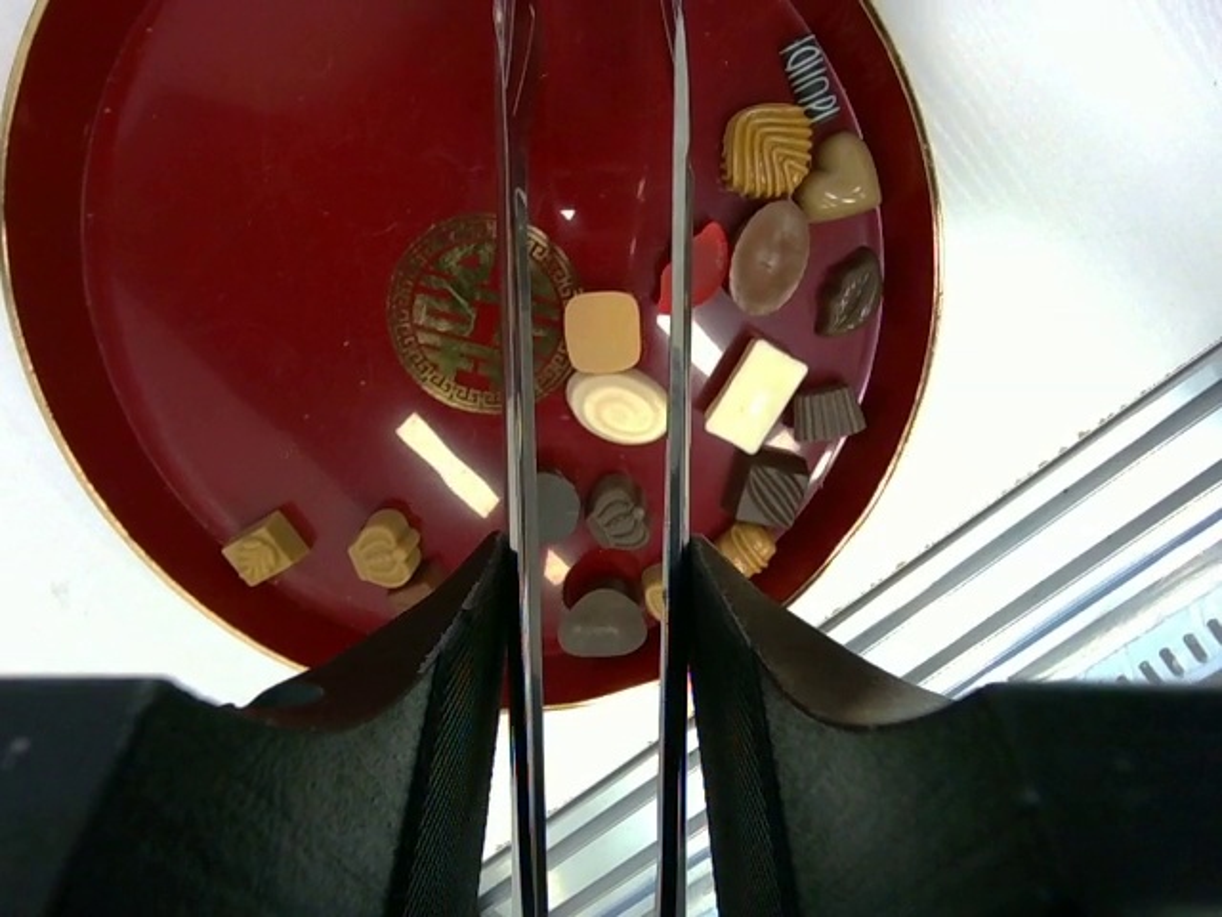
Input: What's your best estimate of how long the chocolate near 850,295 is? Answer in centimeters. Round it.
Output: 3 centimeters
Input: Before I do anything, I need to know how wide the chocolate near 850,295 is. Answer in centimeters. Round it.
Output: 2 centimeters
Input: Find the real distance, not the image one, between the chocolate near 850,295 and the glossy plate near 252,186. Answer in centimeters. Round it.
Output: 20 centimeters
